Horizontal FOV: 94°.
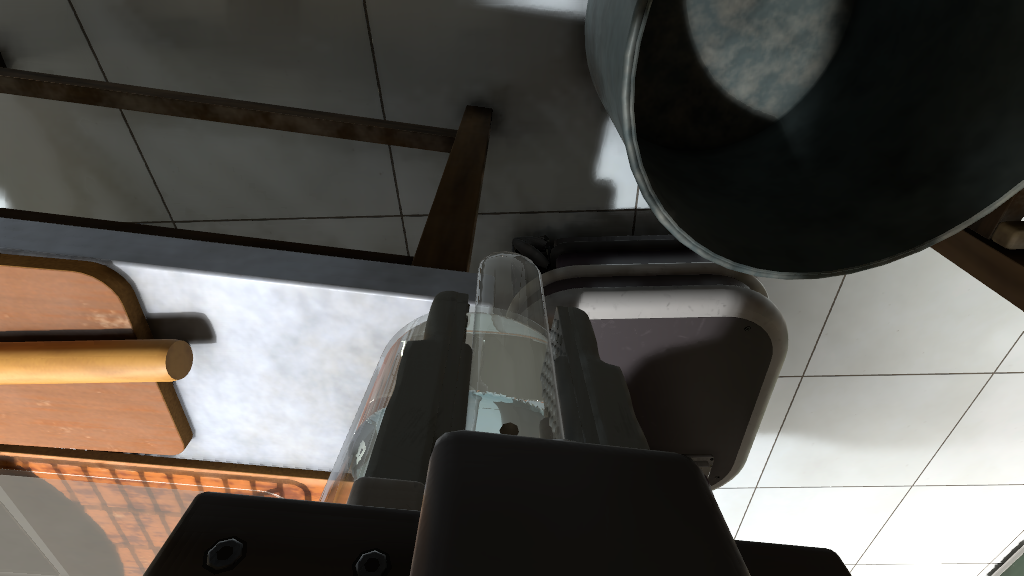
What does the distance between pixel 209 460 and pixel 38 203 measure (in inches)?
30.51

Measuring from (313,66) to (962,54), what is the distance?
0.776 metres

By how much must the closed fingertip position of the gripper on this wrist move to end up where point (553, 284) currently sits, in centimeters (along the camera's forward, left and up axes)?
(54.3, -6.2, 2.1)

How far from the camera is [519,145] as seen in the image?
2.493 ft

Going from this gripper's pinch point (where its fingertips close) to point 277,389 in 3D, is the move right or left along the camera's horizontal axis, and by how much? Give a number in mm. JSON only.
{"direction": "left", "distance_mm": 160}

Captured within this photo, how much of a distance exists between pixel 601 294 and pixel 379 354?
38.8 cm

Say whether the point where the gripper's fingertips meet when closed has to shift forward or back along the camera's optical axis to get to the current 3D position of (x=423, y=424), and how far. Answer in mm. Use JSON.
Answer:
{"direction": "back", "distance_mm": 61}

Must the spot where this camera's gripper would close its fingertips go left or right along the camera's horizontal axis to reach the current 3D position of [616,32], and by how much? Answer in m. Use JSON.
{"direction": "right", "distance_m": 0.095}

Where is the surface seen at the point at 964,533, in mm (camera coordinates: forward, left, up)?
(1371, -1285, -697)

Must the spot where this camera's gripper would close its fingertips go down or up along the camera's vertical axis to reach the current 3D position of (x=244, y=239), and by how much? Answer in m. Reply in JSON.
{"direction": "up", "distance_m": 0.051}

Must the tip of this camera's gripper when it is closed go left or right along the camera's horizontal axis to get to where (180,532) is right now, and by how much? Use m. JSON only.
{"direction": "left", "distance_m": 0.040}

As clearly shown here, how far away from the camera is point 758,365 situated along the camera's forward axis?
68.5 cm

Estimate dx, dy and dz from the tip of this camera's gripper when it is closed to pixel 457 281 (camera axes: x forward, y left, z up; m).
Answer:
(0.149, 0.033, 0.020)

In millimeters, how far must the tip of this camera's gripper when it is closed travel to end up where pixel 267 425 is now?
277

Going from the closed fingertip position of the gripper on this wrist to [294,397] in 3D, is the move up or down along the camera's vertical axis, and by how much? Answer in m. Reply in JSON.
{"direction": "down", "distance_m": 0.061}

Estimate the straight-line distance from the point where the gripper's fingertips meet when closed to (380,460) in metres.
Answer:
0.075

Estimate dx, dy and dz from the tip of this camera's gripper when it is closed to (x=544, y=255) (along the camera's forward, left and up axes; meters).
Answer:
(0.641, -0.056, 0.069)

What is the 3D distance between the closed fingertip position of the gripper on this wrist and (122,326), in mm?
263

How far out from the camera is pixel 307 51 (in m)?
0.687

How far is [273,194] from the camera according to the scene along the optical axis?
0.809 m
